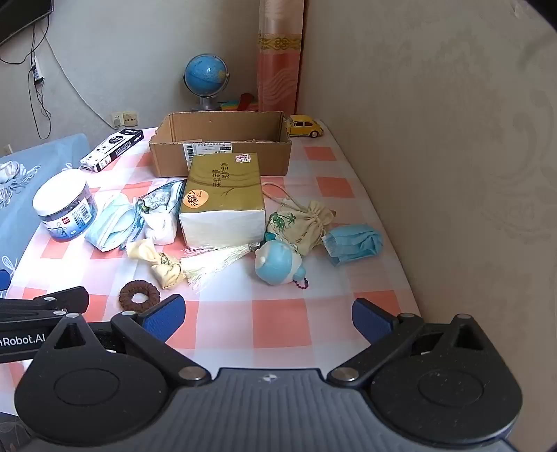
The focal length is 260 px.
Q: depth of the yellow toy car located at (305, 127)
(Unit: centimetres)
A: 53.1
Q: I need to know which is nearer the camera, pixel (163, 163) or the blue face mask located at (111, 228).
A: blue face mask located at (111, 228)
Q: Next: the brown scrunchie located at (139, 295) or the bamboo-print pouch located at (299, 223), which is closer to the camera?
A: brown scrunchie
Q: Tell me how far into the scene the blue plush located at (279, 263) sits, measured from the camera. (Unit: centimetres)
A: 25.6
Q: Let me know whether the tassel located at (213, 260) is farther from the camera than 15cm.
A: yes
